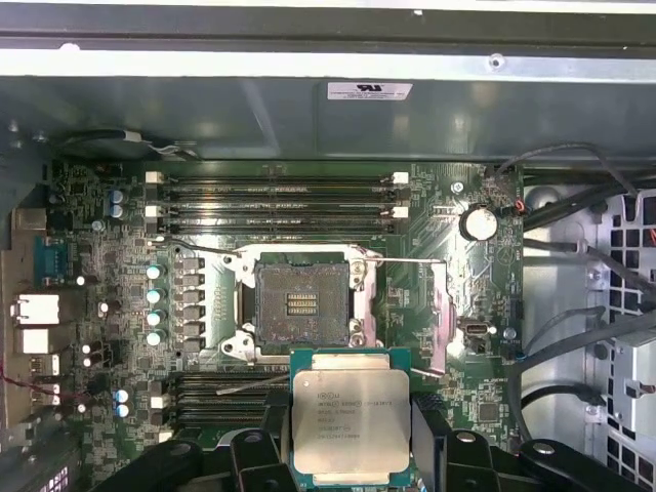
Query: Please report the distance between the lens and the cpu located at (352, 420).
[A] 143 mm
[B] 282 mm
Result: [A]
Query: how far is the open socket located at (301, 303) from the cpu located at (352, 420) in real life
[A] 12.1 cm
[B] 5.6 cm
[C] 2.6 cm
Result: [A]
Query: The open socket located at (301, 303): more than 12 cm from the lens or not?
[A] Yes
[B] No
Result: [A]
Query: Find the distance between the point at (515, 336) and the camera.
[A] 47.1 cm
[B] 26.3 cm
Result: [B]
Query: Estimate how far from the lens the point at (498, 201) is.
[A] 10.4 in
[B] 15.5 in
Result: [A]
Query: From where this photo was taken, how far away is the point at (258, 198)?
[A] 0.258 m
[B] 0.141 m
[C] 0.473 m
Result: [A]
